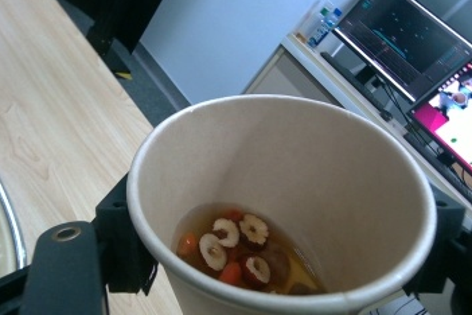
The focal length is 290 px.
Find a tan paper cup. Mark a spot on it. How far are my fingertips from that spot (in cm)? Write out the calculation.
Where the fingertips would meet: pixel (263, 170), depth ≈ 11.2 cm
Tan paper cup: pixel (281, 155), depth ≈ 11.6 cm
Forward = object depth - fingertip depth = 11.6 - 11.2 = 0.4 cm
Right of the fingertips ≈ 0.8 cm
Down from the fingertips ≈ -0.6 cm
Straight-line distance = √(forward² + right² + down²) = √(0.4² + 0.8² + (-0.6)²) = 1.1 cm
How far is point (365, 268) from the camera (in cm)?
8.5
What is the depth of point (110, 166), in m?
0.367
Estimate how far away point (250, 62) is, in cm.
145.9
